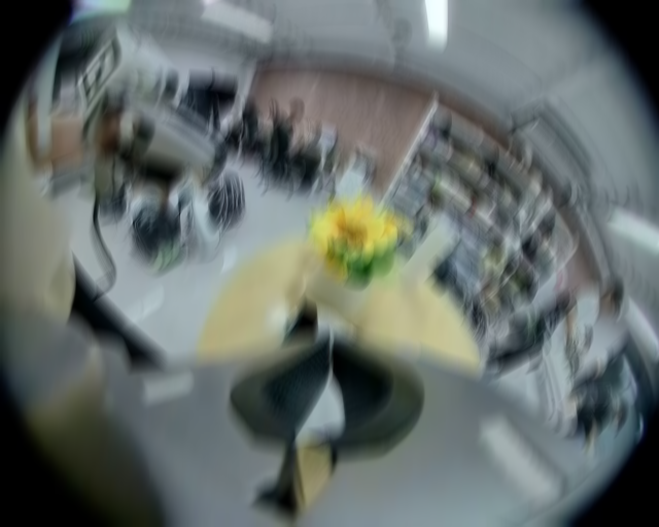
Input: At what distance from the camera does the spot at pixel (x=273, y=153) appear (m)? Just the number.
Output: 1.89
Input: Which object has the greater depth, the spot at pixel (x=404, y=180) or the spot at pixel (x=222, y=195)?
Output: spot at pixel (x=404, y=180)
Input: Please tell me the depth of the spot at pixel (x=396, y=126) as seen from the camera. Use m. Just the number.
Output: 1.98
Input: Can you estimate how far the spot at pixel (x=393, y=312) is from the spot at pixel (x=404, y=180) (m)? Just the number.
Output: 2.09
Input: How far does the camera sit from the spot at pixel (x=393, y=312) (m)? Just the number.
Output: 0.31
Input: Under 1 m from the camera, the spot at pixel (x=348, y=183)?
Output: Nope
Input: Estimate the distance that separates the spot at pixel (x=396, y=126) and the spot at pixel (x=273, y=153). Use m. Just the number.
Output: 2.02
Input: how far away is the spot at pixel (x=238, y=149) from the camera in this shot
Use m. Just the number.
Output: 3.02
